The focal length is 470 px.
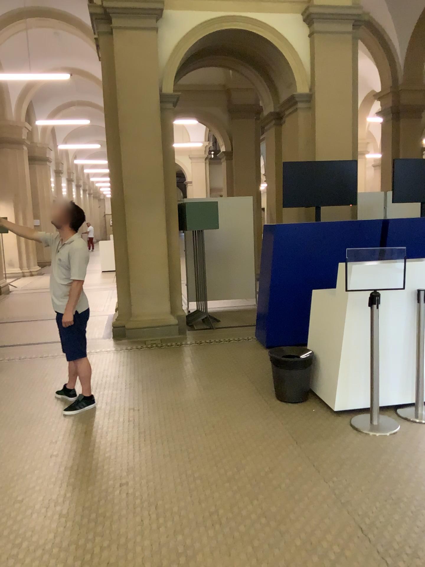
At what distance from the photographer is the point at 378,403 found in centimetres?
370

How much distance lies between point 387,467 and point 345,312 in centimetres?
111

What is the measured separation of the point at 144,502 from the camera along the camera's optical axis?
257cm

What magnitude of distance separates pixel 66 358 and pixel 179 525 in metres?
1.92

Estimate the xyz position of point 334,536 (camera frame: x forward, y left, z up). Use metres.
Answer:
(2.25, -0.58, -1.22)

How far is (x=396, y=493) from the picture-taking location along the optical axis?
257 cm

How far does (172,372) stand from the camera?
478cm

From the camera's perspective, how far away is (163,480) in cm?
277

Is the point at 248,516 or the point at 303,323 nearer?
the point at 248,516

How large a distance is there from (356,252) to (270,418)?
4.63 ft

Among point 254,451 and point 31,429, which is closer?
point 254,451

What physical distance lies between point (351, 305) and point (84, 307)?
7.01ft

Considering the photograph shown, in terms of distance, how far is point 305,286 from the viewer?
4082mm

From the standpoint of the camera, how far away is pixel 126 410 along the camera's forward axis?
3855 mm

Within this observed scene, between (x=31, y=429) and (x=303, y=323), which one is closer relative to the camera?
(x=31, y=429)

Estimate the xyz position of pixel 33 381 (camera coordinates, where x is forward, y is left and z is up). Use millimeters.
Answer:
(4562, 1753, -964)

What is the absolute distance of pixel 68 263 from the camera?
376 cm

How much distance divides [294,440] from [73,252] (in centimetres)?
220

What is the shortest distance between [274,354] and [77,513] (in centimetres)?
214

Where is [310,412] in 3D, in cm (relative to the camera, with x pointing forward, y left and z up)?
(369, -76, -102)

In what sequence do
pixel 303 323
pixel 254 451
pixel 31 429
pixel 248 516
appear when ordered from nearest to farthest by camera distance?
pixel 248 516 → pixel 254 451 → pixel 31 429 → pixel 303 323

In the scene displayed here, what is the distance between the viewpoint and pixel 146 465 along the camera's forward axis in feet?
9.70

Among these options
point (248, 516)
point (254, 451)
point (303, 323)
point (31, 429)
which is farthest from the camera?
point (303, 323)
